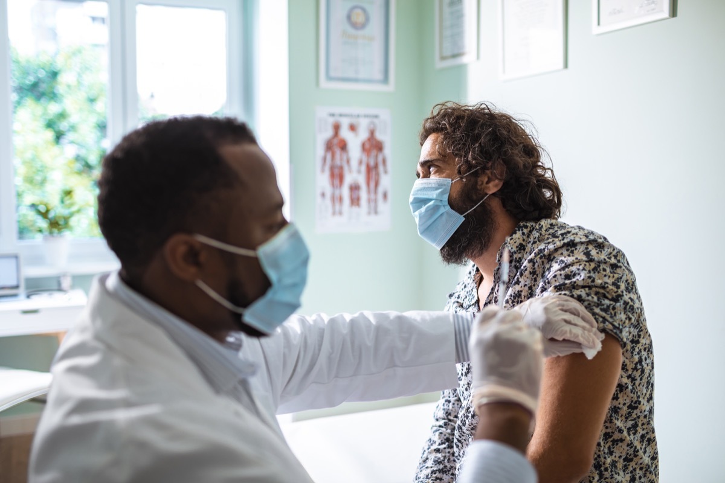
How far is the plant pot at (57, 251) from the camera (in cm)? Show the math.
Edge pixels: (56, 235), (56, 267)
True span ≈ 17.2 cm
Span in pixels = 267 - 235 = 32 px
Focal length ≈ 640 px
Distance from the camera = focal length * true span / span in pixels = 640 * 17.2 / 32 = 344.0 cm
